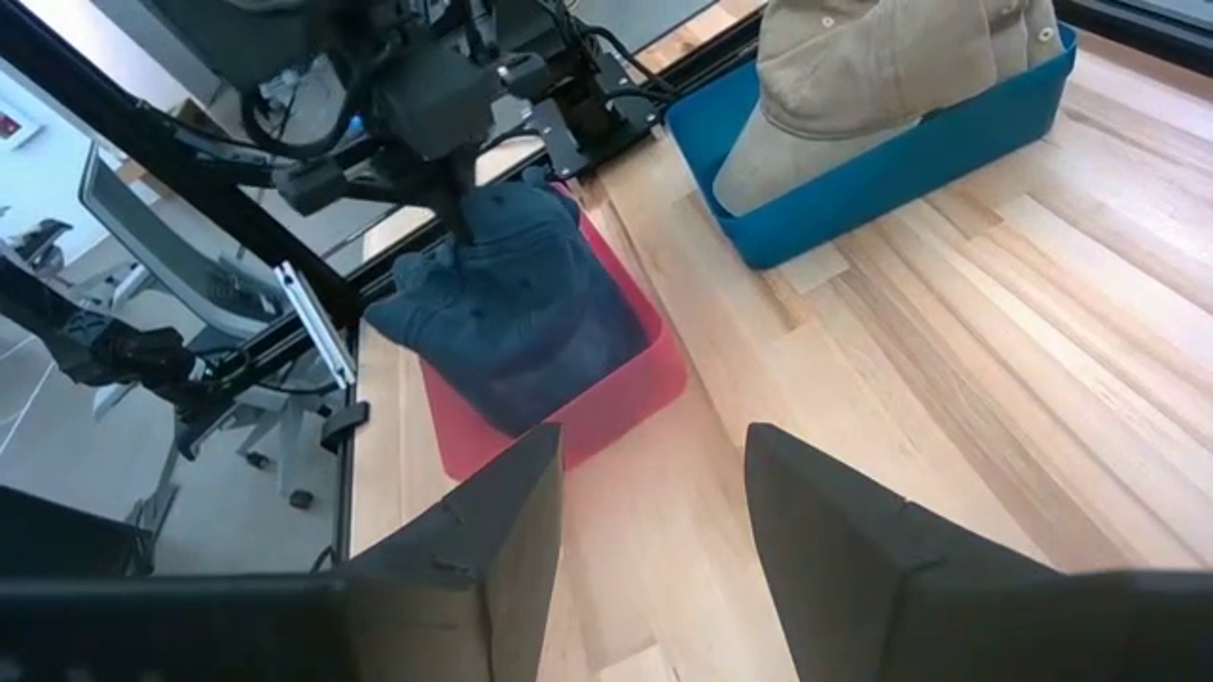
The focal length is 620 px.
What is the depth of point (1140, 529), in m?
0.286
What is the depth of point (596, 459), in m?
0.458
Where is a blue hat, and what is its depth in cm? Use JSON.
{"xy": [522, 304], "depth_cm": 44.8}
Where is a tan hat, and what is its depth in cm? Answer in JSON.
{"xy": [872, 67], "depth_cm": 38.7}
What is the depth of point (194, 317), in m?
1.687
